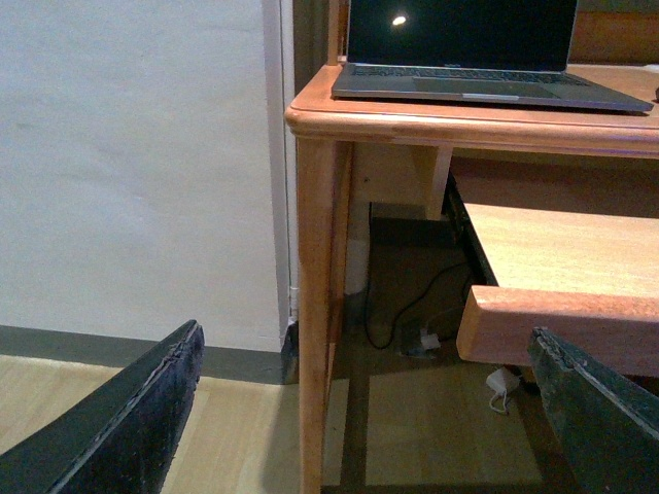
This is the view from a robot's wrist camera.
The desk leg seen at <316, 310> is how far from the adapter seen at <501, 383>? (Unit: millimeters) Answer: 698 mm.
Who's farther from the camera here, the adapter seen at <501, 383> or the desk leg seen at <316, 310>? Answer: The adapter.
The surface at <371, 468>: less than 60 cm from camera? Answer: No.
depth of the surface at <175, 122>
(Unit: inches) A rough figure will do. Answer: 26 in.
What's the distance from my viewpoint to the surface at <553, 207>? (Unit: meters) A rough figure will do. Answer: 0.38 m.
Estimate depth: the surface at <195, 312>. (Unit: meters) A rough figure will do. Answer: 0.89 m.
